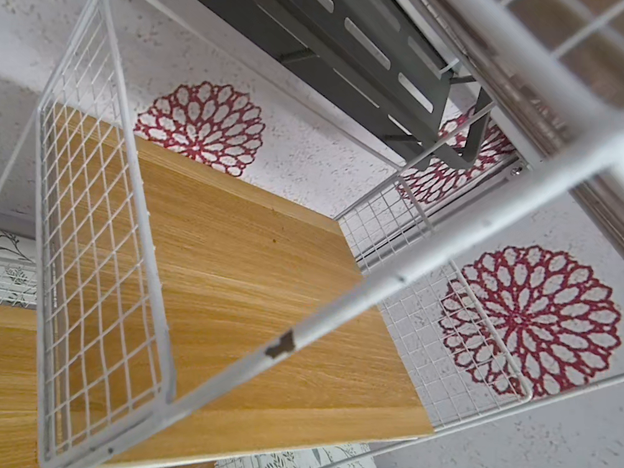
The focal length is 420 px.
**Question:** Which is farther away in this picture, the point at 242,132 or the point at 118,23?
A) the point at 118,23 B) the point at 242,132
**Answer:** B

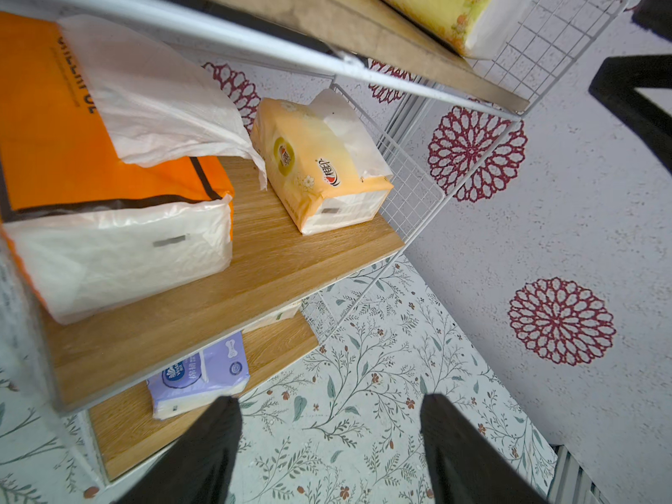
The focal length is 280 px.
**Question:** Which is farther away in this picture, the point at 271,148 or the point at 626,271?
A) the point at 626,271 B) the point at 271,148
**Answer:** A

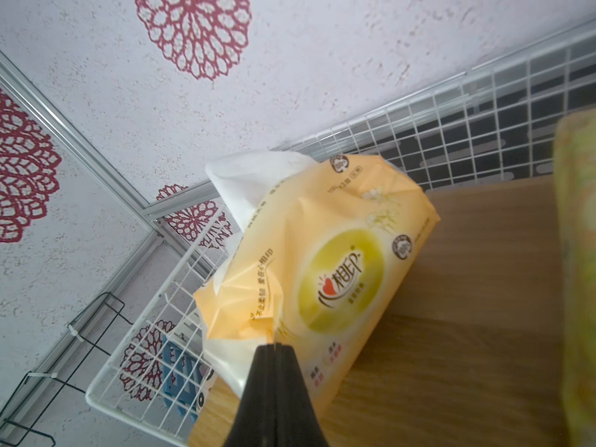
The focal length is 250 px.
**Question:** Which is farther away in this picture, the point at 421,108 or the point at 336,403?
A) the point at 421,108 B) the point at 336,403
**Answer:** A

